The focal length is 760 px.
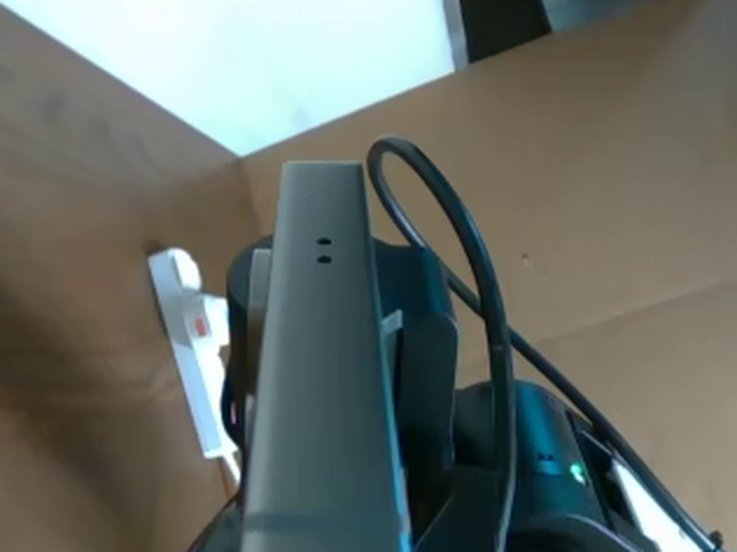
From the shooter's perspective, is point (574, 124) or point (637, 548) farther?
point (574, 124)

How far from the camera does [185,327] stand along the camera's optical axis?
2.390ft

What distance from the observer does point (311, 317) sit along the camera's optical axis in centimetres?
10.1

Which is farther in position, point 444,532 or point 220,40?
point 220,40

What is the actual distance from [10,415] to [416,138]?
2.497ft

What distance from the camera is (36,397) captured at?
501mm

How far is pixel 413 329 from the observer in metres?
0.216

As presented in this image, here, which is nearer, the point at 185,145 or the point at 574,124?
the point at 185,145

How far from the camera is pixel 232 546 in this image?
0.275 feet

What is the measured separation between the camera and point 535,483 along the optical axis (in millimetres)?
258

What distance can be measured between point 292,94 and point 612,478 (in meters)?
0.813

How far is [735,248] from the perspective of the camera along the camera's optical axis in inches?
39.24

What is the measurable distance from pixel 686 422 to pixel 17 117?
2.815 ft

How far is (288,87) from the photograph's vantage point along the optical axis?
0.981m

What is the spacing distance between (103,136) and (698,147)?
74.6 centimetres

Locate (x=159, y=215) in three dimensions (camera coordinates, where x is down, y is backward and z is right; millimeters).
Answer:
(-66, -817, -229)

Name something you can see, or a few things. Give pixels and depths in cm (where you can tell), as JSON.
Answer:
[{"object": "cardboard wall", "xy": [698, 215], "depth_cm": 100.8}, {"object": "phone", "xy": [323, 446]}]

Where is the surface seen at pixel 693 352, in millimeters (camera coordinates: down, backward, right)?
(100, -998, 418)
